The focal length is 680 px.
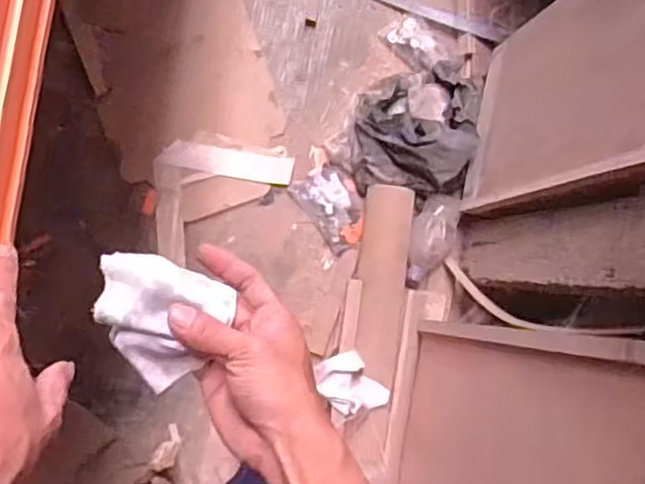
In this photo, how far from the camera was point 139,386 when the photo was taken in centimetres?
127.5

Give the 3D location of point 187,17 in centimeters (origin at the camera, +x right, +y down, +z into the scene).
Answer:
(-26.4, -44.0, 133.3)

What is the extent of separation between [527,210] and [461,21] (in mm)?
491

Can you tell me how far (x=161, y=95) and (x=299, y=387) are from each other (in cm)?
100.6

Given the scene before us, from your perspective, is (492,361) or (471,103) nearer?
(492,361)

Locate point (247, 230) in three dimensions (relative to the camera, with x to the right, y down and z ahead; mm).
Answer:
(-148, -23, 1341)

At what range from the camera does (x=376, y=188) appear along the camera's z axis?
1.31 meters

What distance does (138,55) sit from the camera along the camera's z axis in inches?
51.43

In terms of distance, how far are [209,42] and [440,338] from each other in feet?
2.38

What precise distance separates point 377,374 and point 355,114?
0.51 m

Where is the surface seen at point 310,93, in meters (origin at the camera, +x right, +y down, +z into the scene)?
(-0.024, -0.296, 1.359)

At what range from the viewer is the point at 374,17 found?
1389 millimetres

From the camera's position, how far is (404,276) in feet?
4.30

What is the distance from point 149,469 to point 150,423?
82 mm

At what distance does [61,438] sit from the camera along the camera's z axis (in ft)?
4.10

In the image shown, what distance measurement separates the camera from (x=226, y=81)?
1348mm

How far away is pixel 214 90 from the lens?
134.2cm

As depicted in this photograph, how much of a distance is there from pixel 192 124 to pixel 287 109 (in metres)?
0.19

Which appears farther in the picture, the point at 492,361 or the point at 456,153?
the point at 456,153

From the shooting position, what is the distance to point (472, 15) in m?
1.38
